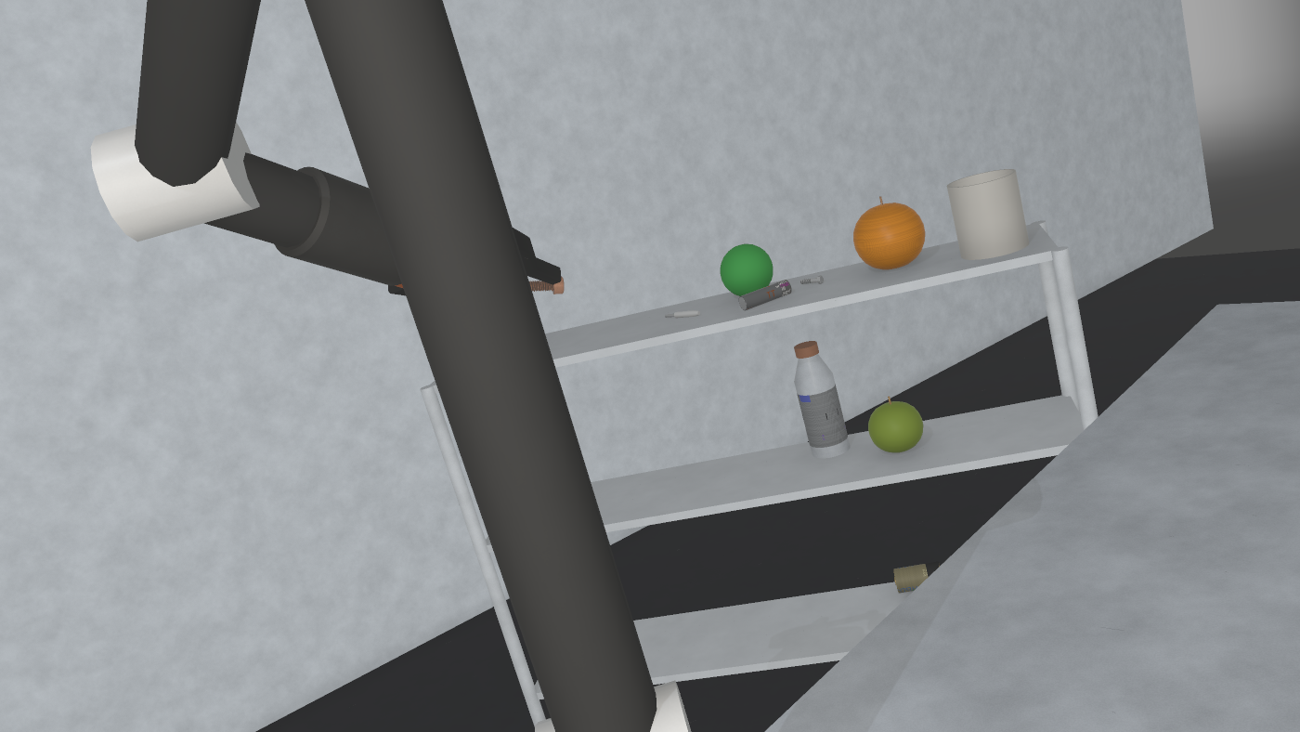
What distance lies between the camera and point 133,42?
2359mm

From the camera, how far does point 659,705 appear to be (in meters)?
0.434

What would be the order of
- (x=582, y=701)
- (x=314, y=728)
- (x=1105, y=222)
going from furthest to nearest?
(x=1105, y=222), (x=314, y=728), (x=582, y=701)

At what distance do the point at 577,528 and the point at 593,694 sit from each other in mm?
67

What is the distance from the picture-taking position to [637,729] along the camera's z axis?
422 millimetres

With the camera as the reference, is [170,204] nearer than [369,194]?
Yes

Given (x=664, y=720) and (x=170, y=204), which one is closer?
(x=664, y=720)

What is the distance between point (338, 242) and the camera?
1.980ft

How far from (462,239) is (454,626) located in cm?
264.0

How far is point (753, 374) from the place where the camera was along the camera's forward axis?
333.0 cm

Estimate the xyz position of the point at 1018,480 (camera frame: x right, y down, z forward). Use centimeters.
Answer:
(94.6, 29.5, 278.5)

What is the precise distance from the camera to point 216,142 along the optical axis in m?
0.506

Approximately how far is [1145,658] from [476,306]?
431 mm

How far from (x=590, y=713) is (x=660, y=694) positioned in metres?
0.039

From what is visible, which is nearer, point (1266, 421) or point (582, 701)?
point (582, 701)

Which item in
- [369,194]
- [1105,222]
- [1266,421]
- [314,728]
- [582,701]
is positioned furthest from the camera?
[1105,222]

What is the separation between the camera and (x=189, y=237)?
244.7 centimetres

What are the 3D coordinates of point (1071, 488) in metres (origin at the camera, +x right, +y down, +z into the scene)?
(0.311, 0.090, 0.799)

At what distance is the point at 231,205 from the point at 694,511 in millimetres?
898

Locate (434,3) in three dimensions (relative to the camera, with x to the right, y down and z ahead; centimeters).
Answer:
(-7.0, -11.8, 35.2)

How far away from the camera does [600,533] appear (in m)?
0.409

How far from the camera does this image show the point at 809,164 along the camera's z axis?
3.390 metres

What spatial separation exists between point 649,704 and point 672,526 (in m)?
2.701
